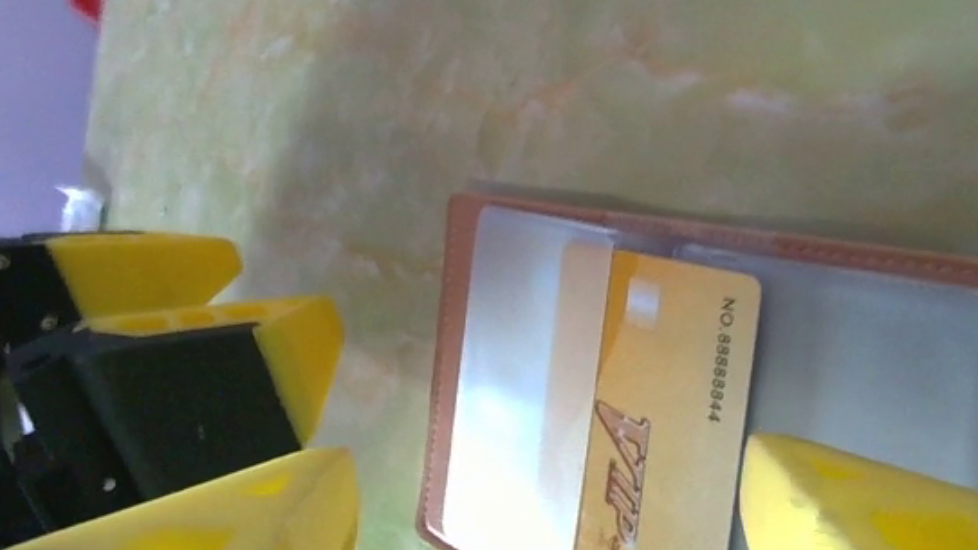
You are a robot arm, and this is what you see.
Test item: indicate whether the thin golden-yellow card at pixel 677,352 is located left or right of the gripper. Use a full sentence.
In the photo, the thin golden-yellow card at pixel 677,352 is found to the right of the gripper.
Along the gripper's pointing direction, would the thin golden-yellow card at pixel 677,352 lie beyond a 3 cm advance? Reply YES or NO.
YES
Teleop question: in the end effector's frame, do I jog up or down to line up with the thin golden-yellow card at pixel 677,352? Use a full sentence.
To aim directly at the thin golden-yellow card at pixel 677,352, the end effector must shift, in its own frame, down.
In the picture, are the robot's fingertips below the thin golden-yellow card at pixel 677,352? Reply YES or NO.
YES.
